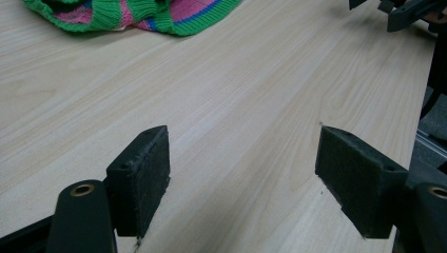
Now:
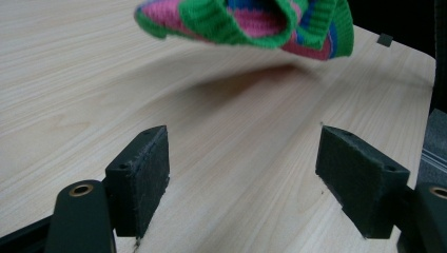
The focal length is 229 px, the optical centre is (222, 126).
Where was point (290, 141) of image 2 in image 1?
[283, 114]
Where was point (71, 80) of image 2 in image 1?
[31, 40]
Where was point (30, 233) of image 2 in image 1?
on the gripper
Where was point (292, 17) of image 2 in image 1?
moved
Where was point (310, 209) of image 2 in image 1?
[303, 186]
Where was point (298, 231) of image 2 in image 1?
[290, 209]
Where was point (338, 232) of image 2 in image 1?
[332, 210]
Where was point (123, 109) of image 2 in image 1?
[96, 75]
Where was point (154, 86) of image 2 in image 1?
[132, 50]
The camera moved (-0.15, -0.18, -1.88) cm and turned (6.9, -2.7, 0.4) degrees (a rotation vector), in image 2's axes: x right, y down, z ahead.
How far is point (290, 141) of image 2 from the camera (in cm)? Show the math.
Same point in image 1: (283, 114)
Lens distortion: small
Without the rotation = (283, 114) rotated by (-6.9, 2.7, -0.4) degrees = (295, 141)
Disparity in x = 295 - 290 = 5 px, too small to triangulate
Estimated depth ≈ 20.1 cm
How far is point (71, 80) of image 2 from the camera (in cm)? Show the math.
Same point in image 1: (31, 40)
Lens distortion: small
Without the rotation = (31, 40) rotated by (-6.9, 2.7, -0.4) degrees = (54, 74)
Disparity in x = 54 - 71 = -17 px
Pixels from centre = 54 - 222 = -168 px
Depth = (focal length · move right - pixels from centre · move ahead) / disparity = (229 · (-0.15) - (-168) · (-1.88)) / (-17) = (-34.35 - 315.84) / (-17) = -350.19 / (-17) = 20.6 cm
